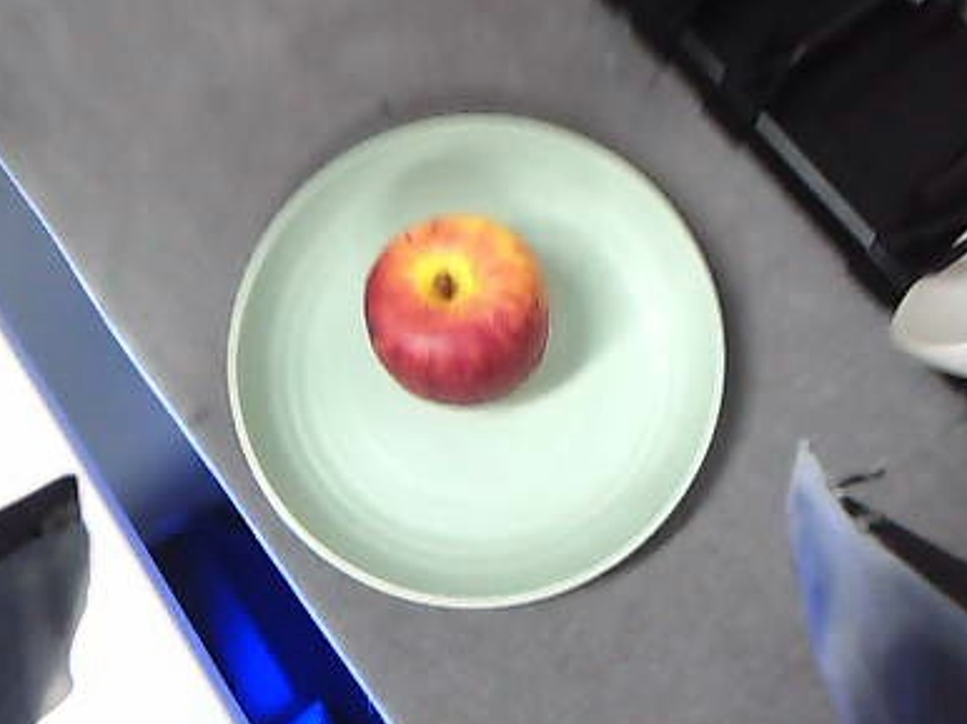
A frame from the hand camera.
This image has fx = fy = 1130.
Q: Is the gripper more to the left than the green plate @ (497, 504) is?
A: yes
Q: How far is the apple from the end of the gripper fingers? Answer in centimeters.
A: Distance is 27.7 cm.
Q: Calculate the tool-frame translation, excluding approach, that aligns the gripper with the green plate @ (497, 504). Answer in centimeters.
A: It's 2.0 cm to the right and 17.3 cm down.
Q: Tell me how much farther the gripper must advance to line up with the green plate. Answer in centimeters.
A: That'd be 27.7 cm.
